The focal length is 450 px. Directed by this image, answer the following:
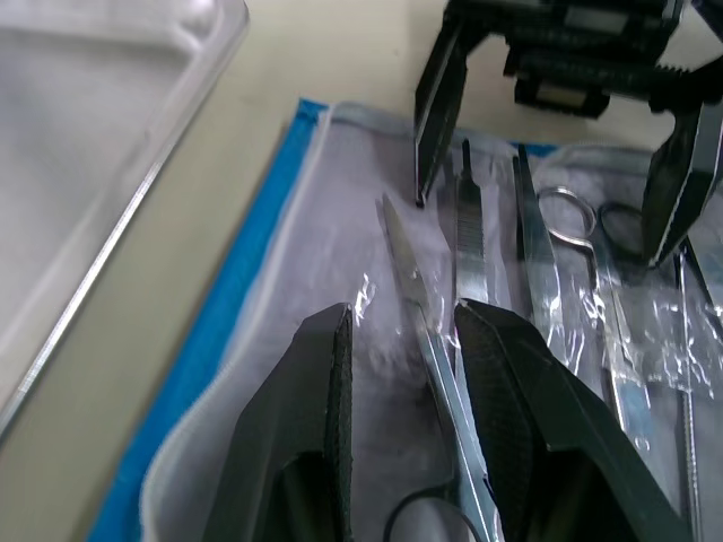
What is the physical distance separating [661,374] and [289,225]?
0.119 meters

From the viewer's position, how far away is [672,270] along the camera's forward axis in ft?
0.460

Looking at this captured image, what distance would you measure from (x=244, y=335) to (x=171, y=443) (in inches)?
1.31

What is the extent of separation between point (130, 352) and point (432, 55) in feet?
0.458

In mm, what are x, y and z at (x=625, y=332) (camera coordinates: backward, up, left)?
(-130, -19, -77)

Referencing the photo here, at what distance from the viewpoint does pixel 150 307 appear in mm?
134

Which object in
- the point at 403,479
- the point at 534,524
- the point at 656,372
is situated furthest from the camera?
the point at 656,372

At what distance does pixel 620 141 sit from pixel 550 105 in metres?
0.032

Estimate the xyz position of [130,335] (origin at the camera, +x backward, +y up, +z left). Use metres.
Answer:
(-0.128, -0.020, 0.068)

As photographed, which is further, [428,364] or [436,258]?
[436,258]

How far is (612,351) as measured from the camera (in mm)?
126

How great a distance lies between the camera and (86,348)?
0.125 m

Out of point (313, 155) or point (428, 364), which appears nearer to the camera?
point (428, 364)

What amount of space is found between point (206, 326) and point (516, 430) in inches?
3.52

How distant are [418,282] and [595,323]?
0.054 m

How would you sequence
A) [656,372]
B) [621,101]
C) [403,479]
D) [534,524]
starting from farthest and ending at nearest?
1. [621,101]
2. [656,372]
3. [403,479]
4. [534,524]

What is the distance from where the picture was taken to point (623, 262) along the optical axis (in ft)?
0.465

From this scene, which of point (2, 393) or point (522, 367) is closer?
point (522, 367)

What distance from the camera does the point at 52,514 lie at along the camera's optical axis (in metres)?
0.101

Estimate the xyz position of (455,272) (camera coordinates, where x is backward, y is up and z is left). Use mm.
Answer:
(-137, -1, -29)

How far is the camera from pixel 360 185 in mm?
157

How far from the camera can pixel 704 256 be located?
14.7 cm

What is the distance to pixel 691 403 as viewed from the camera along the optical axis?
0.118m
